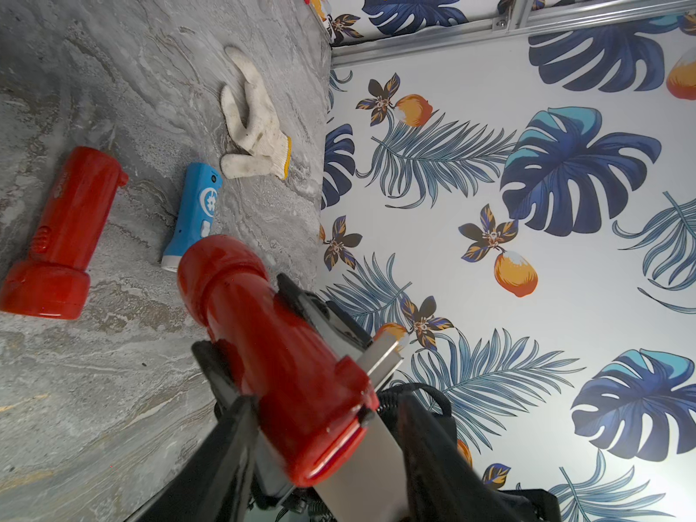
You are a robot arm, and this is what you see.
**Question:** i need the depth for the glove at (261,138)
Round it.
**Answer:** ~42cm

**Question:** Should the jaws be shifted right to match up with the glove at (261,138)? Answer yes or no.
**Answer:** no

